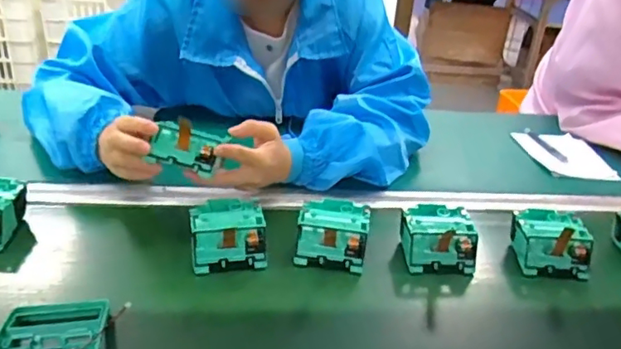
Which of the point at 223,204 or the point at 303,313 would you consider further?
the point at 223,204

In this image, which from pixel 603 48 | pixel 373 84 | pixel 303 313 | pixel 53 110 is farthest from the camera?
pixel 603 48

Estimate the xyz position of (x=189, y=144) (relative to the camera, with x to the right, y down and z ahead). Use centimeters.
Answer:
(-12.6, -3.1, 59.3)

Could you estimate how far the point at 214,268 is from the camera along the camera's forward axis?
1.882ft

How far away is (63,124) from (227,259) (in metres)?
0.278

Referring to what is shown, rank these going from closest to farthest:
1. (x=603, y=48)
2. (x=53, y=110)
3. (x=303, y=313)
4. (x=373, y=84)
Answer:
(x=303, y=313)
(x=53, y=110)
(x=373, y=84)
(x=603, y=48)

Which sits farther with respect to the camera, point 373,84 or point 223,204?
point 373,84

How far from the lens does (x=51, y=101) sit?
717 millimetres

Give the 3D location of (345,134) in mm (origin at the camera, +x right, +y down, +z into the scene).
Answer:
(43, -49, 699)

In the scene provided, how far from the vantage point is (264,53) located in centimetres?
83.8

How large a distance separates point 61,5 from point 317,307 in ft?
4.028

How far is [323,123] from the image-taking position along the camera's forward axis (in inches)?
28.47

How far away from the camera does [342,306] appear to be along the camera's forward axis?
22.04 inches

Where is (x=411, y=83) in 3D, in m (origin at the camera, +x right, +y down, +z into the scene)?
(0.143, -0.129, 0.798)

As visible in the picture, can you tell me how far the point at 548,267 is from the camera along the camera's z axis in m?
0.603

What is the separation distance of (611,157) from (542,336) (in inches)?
16.50

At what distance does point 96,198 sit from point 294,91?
1.052 ft

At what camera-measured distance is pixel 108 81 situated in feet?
2.568

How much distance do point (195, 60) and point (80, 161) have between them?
21.0 centimetres

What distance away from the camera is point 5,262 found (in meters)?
0.576

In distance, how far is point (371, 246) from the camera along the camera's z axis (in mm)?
604

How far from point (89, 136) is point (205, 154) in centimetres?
18.2

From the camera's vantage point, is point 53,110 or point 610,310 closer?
point 610,310
